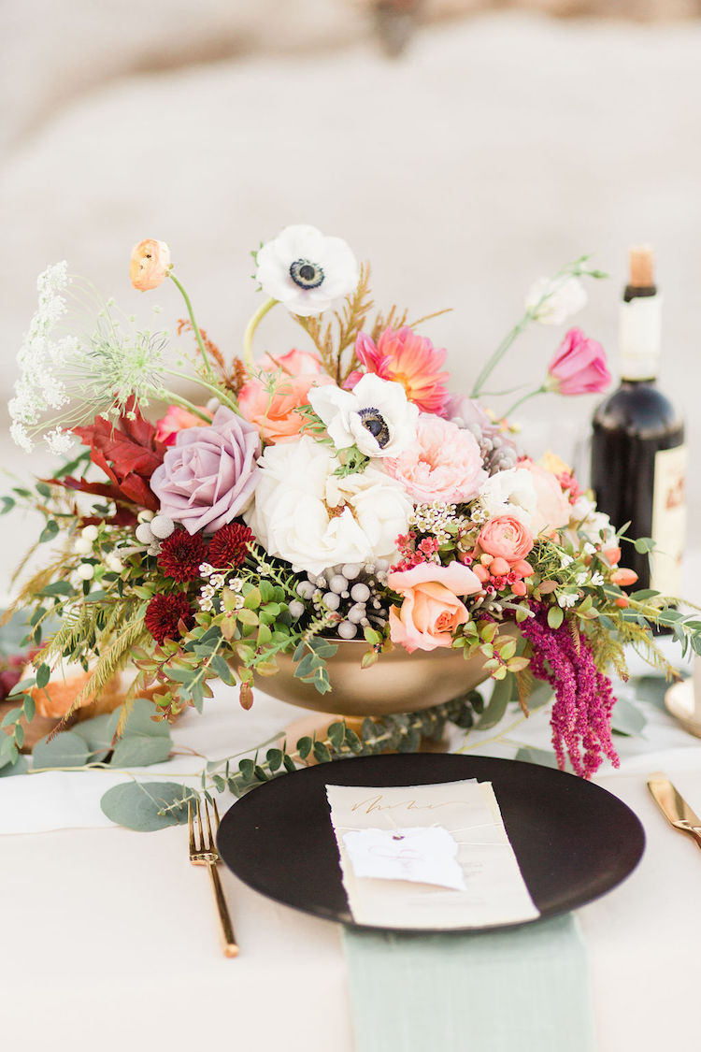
Estimate the camera's range to the gold footed bowl. Roughly is fine.
Answer:
It's 100 cm away.
Distance of the black dinner plate at [526, 798] relative to the menu card at [427, 857]? Roughly is fine.
Answer:
I'd say 10 cm.
What's nearer the camera in this picture, the black dinner plate or the wine bottle at [642, 442]?
Answer:
The black dinner plate, I think.
Estimate, in the real 3D scene, the distance from the gold fork at [210, 860] to the wine bottle at [642, 442]. Roughly is fine.
Answer:
It's about 55 cm.
Tell me how far it is between pixel [101, 758] and the gold footed bowl at [379, 681]. Roughly is fine.
Answer:
Roughly 24 cm in a straight line.
How far back from the menu card at [427, 857] is pixel [101, 758] along the optical axis? Roughly is fine.
Answer:
by 21 cm
